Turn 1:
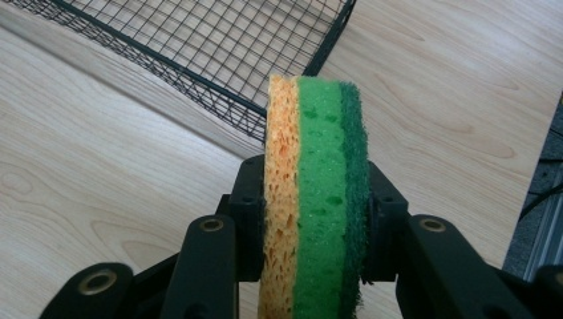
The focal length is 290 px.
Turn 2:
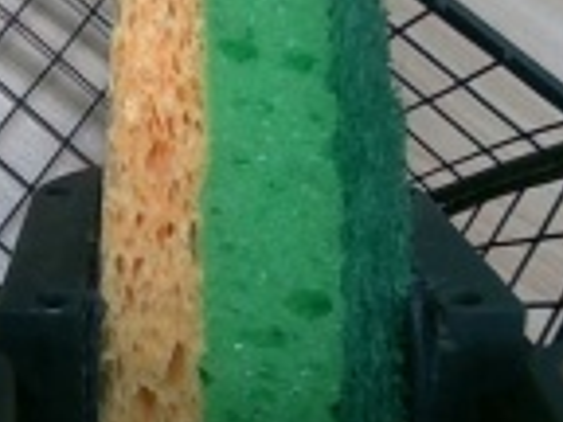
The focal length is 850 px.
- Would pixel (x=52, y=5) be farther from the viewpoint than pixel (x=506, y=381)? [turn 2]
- Yes.
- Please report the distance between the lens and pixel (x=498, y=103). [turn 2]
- 21 centimeters.
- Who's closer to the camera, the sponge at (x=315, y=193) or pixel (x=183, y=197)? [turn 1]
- The sponge at (x=315, y=193).
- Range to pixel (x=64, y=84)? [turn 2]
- 18 centimeters.
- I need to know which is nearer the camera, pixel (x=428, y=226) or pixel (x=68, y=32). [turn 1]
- Pixel (x=428, y=226).
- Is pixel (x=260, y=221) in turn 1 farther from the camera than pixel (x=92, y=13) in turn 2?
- No.
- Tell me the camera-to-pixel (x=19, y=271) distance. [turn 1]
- 20 centimeters.
